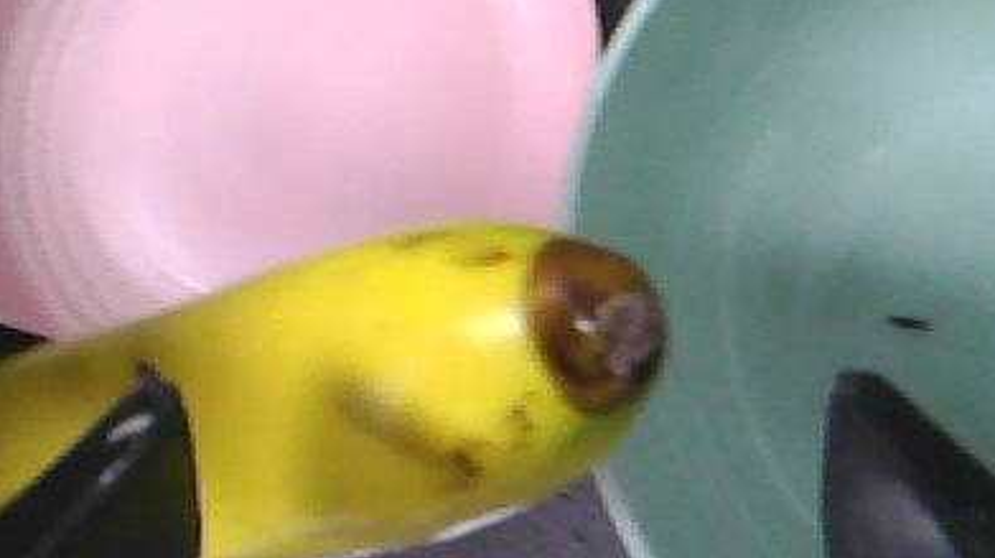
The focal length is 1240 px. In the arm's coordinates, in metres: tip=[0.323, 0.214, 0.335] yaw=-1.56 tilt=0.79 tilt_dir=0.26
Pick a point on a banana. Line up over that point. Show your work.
Banana: pixel (398, 388)
Spot straight below the gripper: (542, 485)
Offset right in the picture ≈ -0.015 m
Offset up in the picture ≈ 0.010 m
Picture right, in the arm's axes = (cos(yaw), sin(yaw)) = (cos(-1.56), sin(-1.56)) = (0.011, -1.000)
Picture up, in the arm's axes = (-sin(yaw), cos(yaw)) = (1.000, 0.011)
Move = offset right × picture right + offset up × picture up = -0.015 × (0.011, -1.000) + 0.010 × (1.000, 0.011) = (0.010, 0.015) m
New position = tip + move = (0.323, 0.214) + (0.010, 0.015) = (0.333, 0.229) m
Length of the move = √(0.010² + 0.015²) = 0.018 m
Lined up already (within 0.02 m)? 0.018 < 0.02, so yes
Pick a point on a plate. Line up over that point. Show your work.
Plate: pixel (278, 24)
Spot straight below the gripper: (542, 485)
Offset right in the picture ≈ -0.111 m
Offset up in the picture ≈ 0.158 m
Picture right, in the arm's axes = (cos(yaw), sin(yaw)) = (cos(-1.56), sin(-1.56)) = (0.011, -1.000)
Picture up, in the arm's axes = (-sin(yaw), cos(yaw)) = (1.000, 0.011)
Move = offset right × picture right + offset up × picture up = -0.111 × (0.011, -1.000) + 0.158 × (1.000, 0.011) = (0.157, 0.113) m
New position = tip + move = (0.323, 0.214) + (0.157, 0.113) = (0.480, 0.327) m
Length of the move = √(0.157² + 0.113²) = 0.193 m
Lined up already (within 0.02 m)? 0.193 ≥ 0.02, so no
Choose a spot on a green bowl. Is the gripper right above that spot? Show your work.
Green bowl: pixel (947, 115)
Spot straight below the gripper: (542, 485)
Offset right in the picture ≈ 0.070 m
Offset up in the picture ≈ 0.102 m
Picture right, in the arm's axes = (cos(yaw), sin(yaw)) = (cos(-1.56), sin(-1.56)) = (0.011, -1.000)
Picture up, in the arm's axes = (-sin(yaw), cos(yaw)) = (1.000, 0.011)
Move = offset right × picture right + offset up × picture up = 0.070 × (0.011, -1.000) + 0.102 × (1.000, 0.011) = (0.103, -0.069) m
New position = tip + move = (0.323, 0.214) + (0.103, -0.069) = (0.426, 0.145) m
Length of the move = √(0.103² + (-0.069)²) = 0.124 m
Lined up (within 0.02 m)? 0.124 ≥ 0.02, so no
